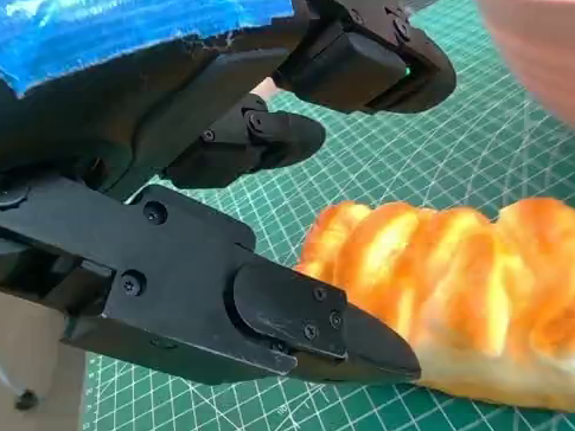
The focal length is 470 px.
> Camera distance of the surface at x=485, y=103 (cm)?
roughly 26.9 centimeters
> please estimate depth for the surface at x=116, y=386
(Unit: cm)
roughly 22.6 centimeters
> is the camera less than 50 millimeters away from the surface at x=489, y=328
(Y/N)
N
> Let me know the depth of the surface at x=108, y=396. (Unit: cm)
roughly 22.4 centimeters
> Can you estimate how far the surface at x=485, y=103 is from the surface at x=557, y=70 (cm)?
roughly 12.8 centimeters
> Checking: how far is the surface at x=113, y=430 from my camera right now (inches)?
roughly 8.2 inches
